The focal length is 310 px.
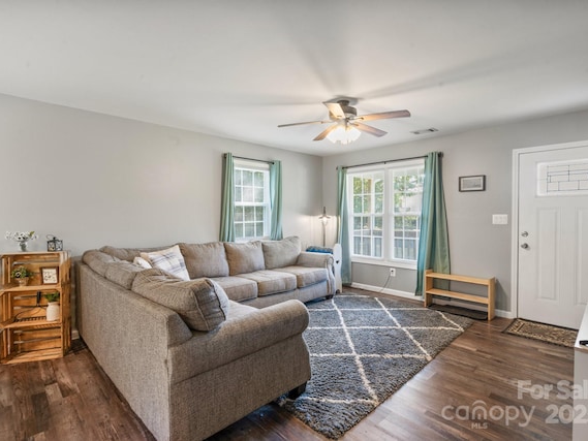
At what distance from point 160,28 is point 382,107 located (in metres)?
2.18

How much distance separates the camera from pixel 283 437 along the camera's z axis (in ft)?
5.82

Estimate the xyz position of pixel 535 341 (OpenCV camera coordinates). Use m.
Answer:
(2.43, 1.22, 3.10)

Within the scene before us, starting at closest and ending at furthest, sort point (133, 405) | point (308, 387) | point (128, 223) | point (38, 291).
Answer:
point (133, 405) < point (308, 387) < point (38, 291) < point (128, 223)

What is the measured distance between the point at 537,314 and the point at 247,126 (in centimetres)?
415

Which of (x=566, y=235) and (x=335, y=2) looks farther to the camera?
(x=566, y=235)

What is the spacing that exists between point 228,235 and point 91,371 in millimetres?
2250

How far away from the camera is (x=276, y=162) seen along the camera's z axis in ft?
16.4

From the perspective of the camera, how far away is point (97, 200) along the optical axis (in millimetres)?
3339

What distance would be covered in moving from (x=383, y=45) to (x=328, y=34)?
401 millimetres

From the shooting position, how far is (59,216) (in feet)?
10.2

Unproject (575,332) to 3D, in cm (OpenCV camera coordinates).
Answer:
(301, 120, 331)

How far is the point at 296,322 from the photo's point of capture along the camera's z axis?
6.65 ft

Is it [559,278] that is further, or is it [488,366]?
[559,278]

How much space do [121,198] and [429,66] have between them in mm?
3338

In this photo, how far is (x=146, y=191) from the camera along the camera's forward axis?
371cm

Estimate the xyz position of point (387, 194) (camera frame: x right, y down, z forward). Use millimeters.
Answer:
(1511, -419, 5023)

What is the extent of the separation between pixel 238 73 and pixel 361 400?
2575 millimetres

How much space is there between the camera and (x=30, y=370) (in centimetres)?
256

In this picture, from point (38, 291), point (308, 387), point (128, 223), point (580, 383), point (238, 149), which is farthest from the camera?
point (238, 149)

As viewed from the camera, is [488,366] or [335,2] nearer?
[335,2]

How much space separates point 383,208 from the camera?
5.07 meters

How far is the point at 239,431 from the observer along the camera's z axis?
1826 millimetres
